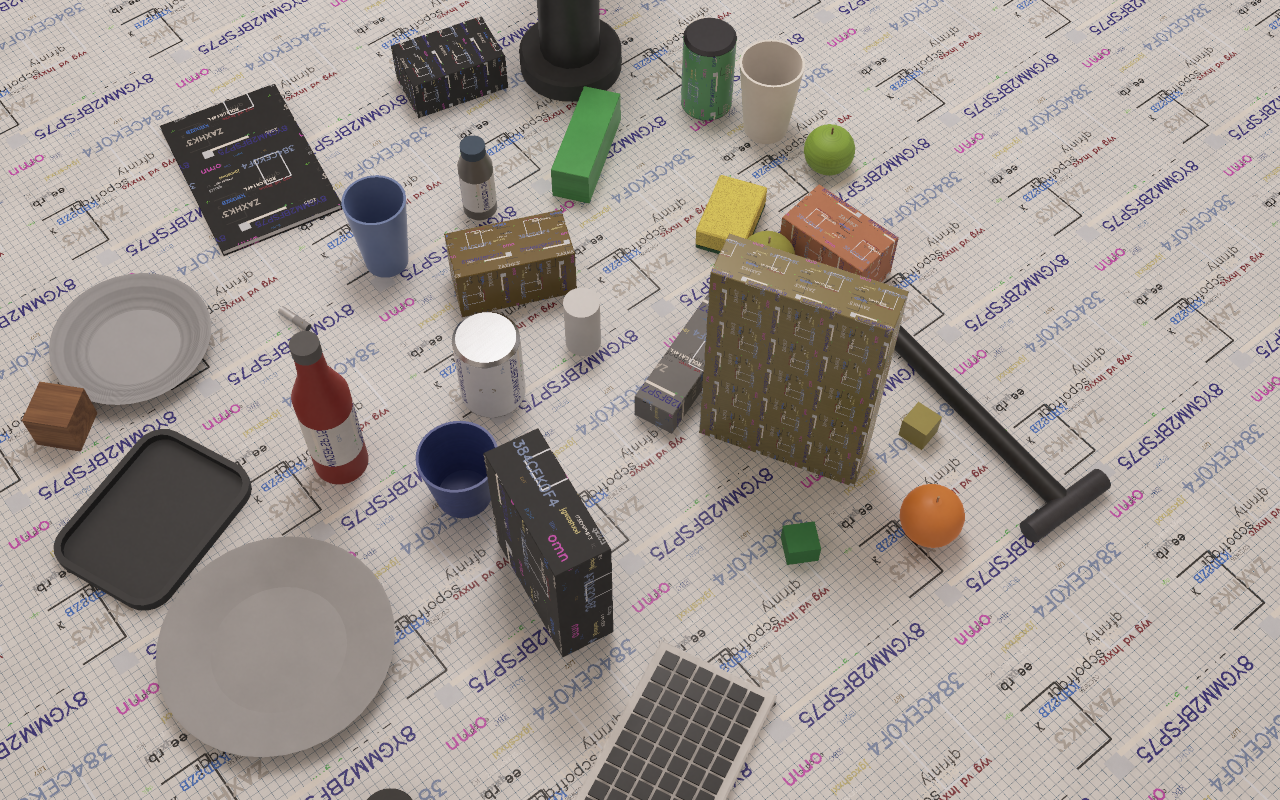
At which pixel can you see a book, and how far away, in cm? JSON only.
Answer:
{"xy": [250, 169], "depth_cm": 192.4}

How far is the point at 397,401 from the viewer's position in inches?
69.11

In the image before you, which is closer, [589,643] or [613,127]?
[589,643]

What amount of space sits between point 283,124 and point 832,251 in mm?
722

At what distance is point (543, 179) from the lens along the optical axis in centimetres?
193.1

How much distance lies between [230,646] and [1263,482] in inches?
44.34

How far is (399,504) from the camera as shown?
1.69 meters

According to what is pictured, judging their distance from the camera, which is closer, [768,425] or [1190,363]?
[768,425]

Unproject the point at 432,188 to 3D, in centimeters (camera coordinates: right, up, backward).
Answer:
(-25.8, 26.3, -192.2)

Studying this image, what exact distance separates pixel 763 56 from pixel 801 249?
0.878 ft

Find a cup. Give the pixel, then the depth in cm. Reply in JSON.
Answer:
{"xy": [383, 237], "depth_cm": 177.2}

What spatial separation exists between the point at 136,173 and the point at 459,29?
0.45 m

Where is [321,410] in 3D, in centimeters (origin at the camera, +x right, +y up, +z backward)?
(-32.5, -1.1, -157.5)

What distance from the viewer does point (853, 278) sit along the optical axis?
1.48 meters

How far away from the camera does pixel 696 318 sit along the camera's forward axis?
1.77 m

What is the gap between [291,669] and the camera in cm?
157.8

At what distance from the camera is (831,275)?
147.9 centimetres

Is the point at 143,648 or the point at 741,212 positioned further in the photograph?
the point at 741,212

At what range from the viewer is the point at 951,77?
2026mm
